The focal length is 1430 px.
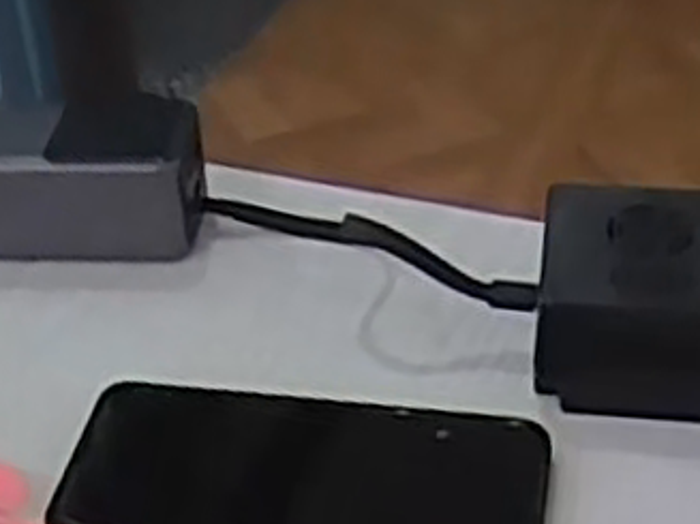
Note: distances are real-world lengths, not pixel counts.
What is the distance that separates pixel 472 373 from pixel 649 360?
6.7 cm

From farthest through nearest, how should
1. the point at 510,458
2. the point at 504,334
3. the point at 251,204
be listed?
the point at 251,204 → the point at 504,334 → the point at 510,458

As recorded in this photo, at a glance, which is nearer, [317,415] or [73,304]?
[317,415]

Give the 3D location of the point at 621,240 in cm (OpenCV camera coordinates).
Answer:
(9.6, -0.8, 51.5)

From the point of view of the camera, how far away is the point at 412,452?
49.8 cm

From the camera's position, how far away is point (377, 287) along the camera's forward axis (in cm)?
56.7

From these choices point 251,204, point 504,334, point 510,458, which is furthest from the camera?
point 251,204

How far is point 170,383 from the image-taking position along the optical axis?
51.8 centimetres

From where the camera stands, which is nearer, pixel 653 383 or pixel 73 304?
pixel 653 383

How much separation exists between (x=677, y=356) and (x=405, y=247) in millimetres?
101

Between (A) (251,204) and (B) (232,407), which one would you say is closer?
(B) (232,407)

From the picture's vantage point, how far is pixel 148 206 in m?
0.58

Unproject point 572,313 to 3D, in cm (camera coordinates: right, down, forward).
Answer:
(7.4, 1.7, 48.3)

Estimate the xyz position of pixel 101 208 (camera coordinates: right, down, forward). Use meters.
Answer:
(-0.102, -0.022, 0.582)

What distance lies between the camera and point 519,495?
481 mm

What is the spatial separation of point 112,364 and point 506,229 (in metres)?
0.18

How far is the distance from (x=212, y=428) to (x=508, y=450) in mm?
104

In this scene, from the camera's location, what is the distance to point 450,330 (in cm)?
54.4

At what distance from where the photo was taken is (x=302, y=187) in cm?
62.8

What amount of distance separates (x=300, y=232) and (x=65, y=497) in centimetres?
18.3

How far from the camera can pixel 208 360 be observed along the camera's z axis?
52.3cm

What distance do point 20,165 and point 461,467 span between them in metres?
0.22

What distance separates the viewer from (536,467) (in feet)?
1.61
